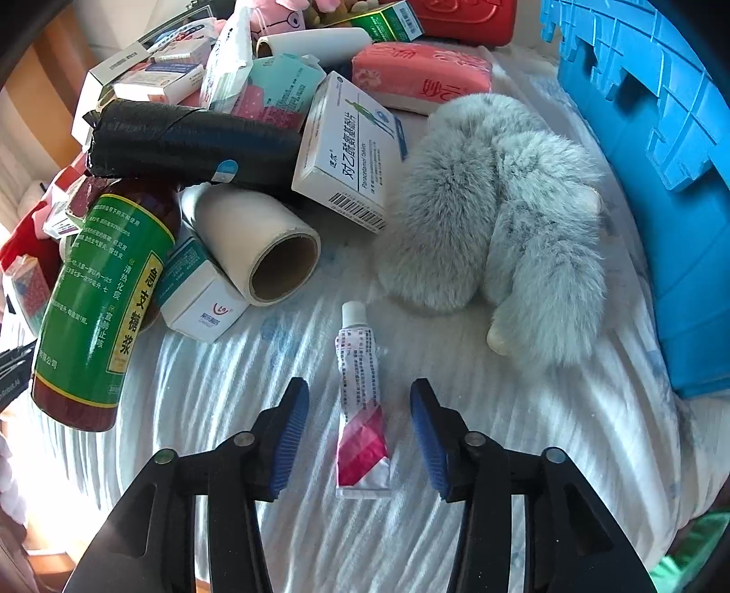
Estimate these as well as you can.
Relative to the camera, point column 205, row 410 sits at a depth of 128 millimeters.
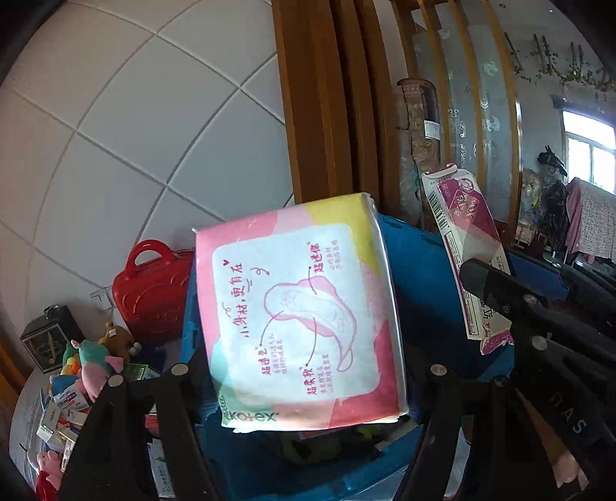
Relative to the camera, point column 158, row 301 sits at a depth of 557 millimeters.
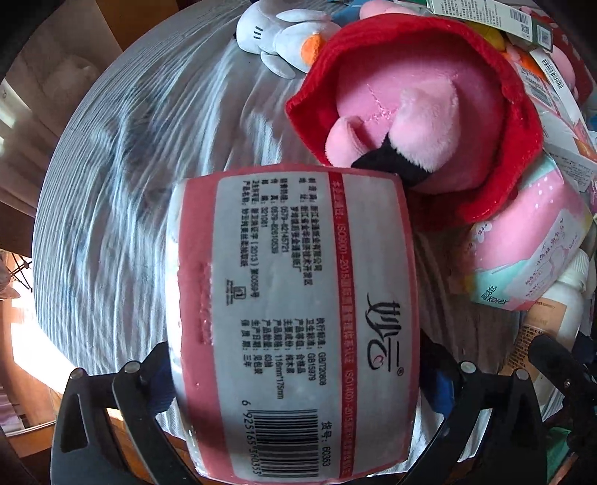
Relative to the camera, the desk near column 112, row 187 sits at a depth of 112 millimeters.
